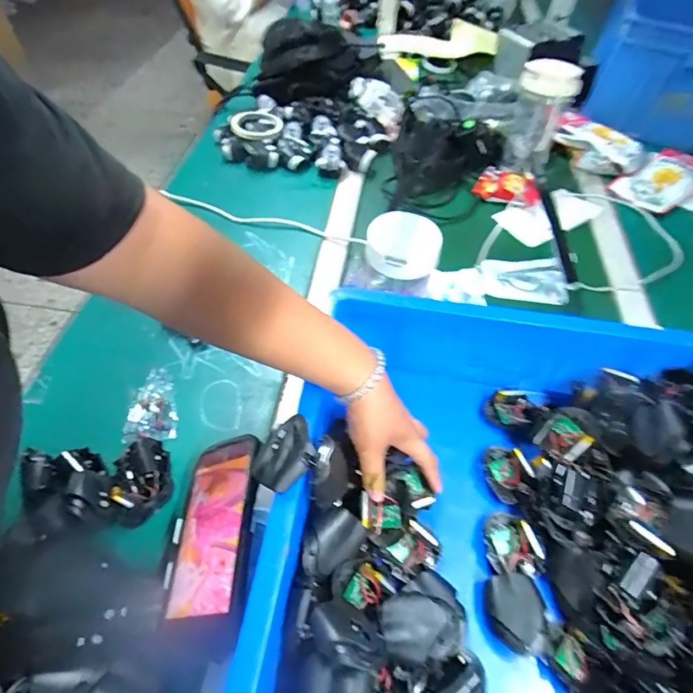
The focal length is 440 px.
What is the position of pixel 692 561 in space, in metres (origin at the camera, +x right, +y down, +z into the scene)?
(0.282, 0.175, 0.355)

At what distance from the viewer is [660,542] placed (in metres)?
0.358

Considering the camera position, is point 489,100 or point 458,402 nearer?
point 458,402

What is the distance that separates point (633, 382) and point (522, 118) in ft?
2.014

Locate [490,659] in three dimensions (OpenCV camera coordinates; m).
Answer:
(0.125, 0.270, 0.376)

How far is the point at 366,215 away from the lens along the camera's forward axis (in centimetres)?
78.3

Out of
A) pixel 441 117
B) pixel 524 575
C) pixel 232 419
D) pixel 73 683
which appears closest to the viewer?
pixel 73 683

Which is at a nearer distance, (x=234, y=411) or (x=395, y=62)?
(x=234, y=411)

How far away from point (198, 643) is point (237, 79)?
1.736m

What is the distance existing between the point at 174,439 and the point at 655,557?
1.527 feet

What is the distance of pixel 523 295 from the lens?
64.8cm

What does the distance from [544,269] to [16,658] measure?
0.718m

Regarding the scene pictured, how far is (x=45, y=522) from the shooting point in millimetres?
384

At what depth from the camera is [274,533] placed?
322 millimetres

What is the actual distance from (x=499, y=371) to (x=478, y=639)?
0.903 feet

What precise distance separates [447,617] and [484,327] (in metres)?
0.273

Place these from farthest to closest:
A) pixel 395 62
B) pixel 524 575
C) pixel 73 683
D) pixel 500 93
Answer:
pixel 395 62 > pixel 500 93 > pixel 524 575 > pixel 73 683

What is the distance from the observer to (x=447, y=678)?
1.152ft

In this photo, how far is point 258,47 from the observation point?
1.579m

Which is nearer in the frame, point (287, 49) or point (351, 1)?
point (287, 49)

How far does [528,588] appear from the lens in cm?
39.0

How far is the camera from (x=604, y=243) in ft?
2.419

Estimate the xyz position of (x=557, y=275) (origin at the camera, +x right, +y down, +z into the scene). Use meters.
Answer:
(0.320, -0.108, 0.661)
